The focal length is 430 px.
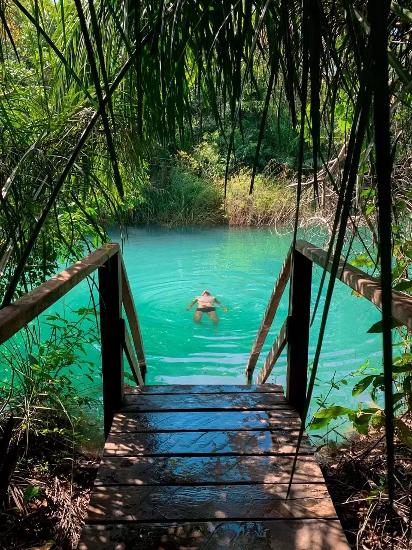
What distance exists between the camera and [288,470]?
4.66 ft

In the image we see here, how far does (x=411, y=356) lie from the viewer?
1578mm

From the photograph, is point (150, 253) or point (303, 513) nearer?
point (303, 513)

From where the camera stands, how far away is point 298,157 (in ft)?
1.15

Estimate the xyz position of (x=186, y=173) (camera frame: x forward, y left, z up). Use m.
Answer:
(11.95, 0.55, 2.78)

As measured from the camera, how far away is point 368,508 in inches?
63.6

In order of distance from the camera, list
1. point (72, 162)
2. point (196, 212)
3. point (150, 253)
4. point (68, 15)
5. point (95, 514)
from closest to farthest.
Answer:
point (72, 162)
point (95, 514)
point (68, 15)
point (150, 253)
point (196, 212)

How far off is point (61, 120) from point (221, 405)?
1.36 metres

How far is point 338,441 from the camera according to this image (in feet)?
9.16

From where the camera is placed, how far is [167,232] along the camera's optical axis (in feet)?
37.5

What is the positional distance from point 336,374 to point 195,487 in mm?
2894

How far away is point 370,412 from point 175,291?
5338mm

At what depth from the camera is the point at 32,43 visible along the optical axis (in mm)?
1210

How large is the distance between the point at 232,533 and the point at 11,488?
892mm

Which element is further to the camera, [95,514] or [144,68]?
[95,514]

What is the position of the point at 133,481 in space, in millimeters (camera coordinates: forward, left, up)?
(1381, 230, -657)

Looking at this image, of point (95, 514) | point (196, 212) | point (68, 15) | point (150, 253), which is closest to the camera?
point (95, 514)

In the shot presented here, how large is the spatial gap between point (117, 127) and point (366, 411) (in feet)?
5.28

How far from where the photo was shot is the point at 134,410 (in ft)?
6.11

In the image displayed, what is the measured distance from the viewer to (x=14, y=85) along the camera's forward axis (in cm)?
156

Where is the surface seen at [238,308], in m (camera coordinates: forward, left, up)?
(6.09, -0.46, -0.47)

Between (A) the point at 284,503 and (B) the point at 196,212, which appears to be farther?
(B) the point at 196,212

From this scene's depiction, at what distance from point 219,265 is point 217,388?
6221 mm
